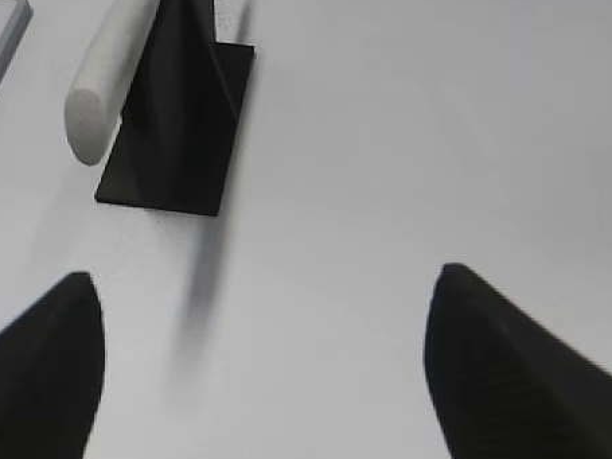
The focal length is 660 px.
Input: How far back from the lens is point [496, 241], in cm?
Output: I'd estimate 43.0 centimeters.
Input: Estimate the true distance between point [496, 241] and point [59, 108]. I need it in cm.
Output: Around 31.3 centimeters, point to point.
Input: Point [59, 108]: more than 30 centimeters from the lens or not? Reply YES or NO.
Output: YES
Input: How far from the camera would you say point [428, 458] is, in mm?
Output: 357 millimeters, roughly.
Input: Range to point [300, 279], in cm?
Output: Somewhere near 40.6 centimeters.
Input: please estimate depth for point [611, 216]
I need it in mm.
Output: About 447 millimeters.
